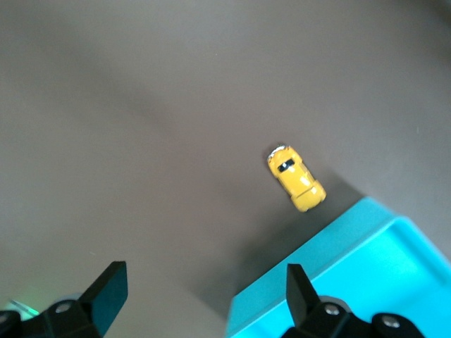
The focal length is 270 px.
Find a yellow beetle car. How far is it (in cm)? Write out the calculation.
Position in the image: (307, 193)
Endpoints: (275, 148), (315, 205)
Span in pixels = sqrt((315 - 275)^2 + (205 - 148)^2) = 70 px
True span ≈ 10.5 cm
Depth = focal length * true span / span in pixels = 270 * 10.5 / 70 = 40.5 cm
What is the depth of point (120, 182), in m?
0.452
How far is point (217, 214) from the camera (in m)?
0.458
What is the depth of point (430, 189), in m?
0.423
